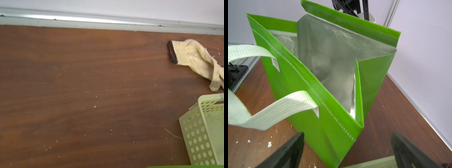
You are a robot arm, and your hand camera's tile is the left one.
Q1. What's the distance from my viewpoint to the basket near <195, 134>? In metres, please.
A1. 0.355

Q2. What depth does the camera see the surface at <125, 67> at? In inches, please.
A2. 17.3

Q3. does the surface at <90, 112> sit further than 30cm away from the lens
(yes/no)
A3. Yes

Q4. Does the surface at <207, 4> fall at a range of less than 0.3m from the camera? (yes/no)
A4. No

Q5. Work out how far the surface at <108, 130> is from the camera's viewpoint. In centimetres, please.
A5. 35.9

